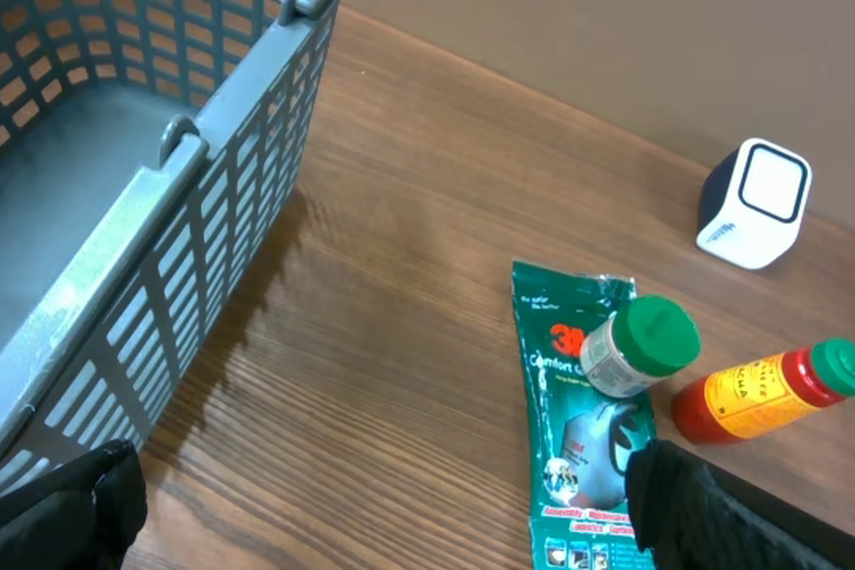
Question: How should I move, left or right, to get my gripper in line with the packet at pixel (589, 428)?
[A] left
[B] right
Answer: [B]

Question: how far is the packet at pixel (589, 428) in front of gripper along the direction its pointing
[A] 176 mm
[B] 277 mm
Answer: [B]

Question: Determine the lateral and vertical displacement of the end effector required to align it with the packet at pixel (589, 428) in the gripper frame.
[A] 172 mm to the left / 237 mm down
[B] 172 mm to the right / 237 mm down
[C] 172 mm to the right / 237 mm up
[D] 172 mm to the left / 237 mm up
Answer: [B]

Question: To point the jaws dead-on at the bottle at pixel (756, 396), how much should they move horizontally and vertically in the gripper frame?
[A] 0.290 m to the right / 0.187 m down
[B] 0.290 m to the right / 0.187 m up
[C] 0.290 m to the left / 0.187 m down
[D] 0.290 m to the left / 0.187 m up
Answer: [A]

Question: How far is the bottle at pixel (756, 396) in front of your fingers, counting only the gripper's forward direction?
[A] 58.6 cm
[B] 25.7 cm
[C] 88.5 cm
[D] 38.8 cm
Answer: [B]

